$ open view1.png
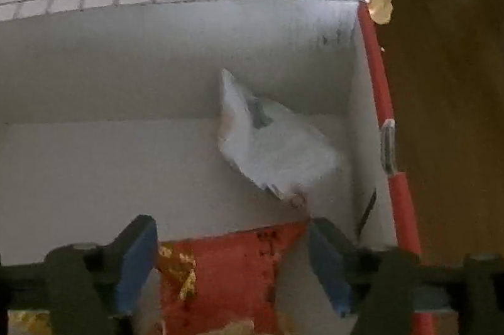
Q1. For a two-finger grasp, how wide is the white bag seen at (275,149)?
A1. Approximately 8.0 cm.

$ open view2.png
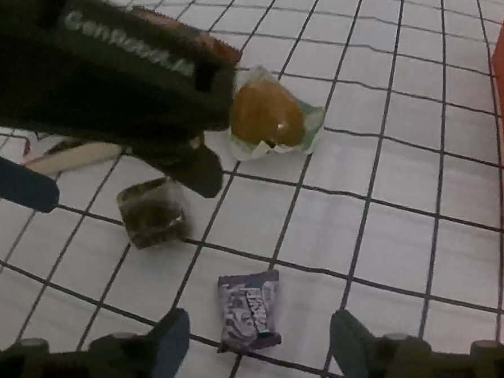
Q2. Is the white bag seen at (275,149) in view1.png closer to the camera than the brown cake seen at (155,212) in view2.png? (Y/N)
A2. N.

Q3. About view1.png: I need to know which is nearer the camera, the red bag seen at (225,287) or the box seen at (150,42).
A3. The red bag.

